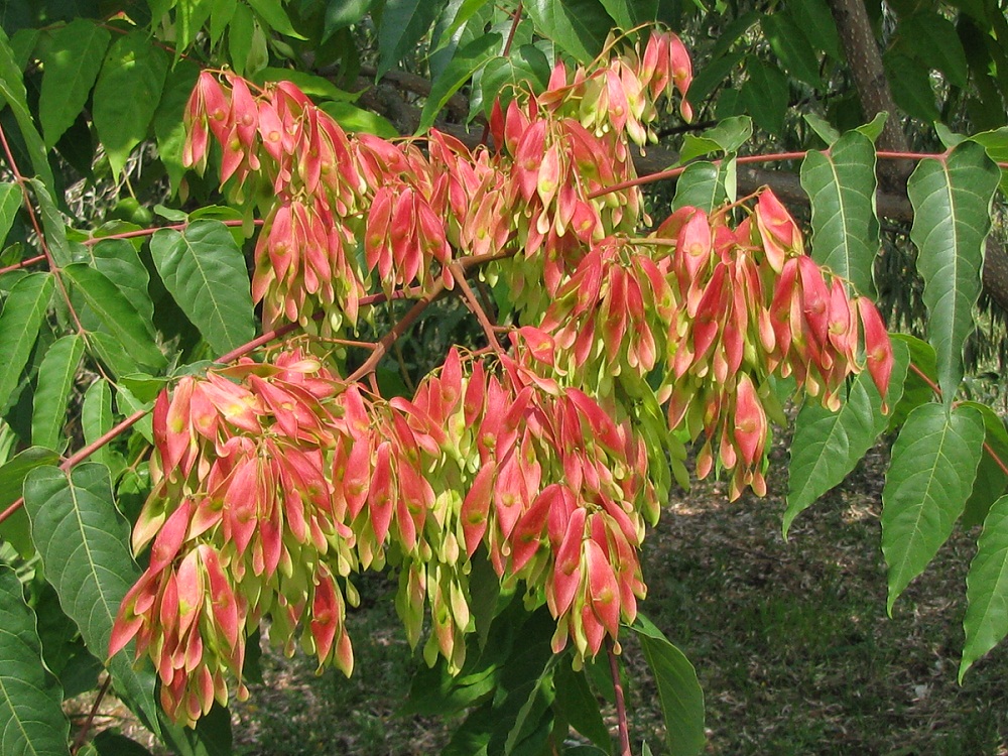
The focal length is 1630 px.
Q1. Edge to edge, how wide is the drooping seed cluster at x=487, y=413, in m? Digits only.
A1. 0.322

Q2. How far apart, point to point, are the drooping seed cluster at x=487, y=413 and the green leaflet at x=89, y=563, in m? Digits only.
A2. 0.181

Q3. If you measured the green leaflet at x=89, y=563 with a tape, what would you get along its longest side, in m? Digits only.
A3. 0.120

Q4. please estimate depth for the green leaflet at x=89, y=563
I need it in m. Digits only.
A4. 0.687

